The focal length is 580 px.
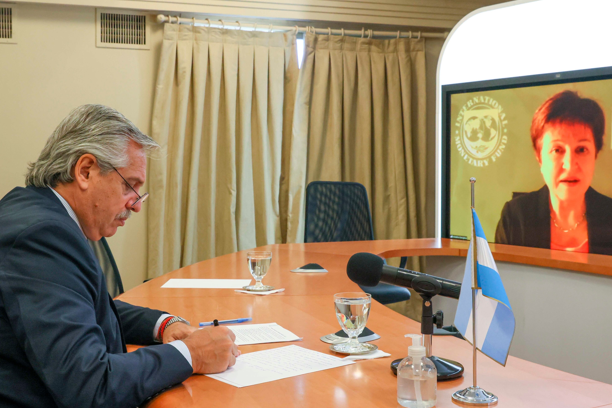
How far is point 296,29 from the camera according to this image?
4277mm

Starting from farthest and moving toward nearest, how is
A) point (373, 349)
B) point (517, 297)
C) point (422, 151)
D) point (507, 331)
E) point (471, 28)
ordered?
1. point (422, 151)
2. point (471, 28)
3. point (517, 297)
4. point (373, 349)
5. point (507, 331)

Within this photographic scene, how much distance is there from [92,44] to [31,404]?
3517 mm

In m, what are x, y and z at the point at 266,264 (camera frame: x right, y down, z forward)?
(-0.13, 0.20, 1.91)

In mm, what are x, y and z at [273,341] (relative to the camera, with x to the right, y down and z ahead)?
(-75, 318, 1330)

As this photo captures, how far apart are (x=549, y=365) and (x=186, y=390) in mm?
2224

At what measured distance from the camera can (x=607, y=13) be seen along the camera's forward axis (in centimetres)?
315

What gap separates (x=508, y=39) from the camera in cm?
362

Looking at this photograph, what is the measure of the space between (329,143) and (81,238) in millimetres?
3370

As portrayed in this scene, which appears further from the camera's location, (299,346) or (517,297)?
(517,297)

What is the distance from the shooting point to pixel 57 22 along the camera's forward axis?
4.01m

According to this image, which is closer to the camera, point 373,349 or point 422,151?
point 373,349

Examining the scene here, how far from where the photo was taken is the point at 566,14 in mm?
3335

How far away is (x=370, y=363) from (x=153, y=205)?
3149 millimetres

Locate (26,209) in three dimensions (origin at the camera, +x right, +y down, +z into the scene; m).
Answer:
(-0.53, 0.01, 1.11)

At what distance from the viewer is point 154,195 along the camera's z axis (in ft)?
13.3

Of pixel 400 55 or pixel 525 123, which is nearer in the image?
pixel 525 123

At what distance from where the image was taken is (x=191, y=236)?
4.11 meters

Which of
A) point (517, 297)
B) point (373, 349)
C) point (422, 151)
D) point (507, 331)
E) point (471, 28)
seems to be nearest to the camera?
point (507, 331)

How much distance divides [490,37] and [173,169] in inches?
90.2

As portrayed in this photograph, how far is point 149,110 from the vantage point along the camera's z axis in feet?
13.7

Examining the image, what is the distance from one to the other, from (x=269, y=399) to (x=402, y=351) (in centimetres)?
40

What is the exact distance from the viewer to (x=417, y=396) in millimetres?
939
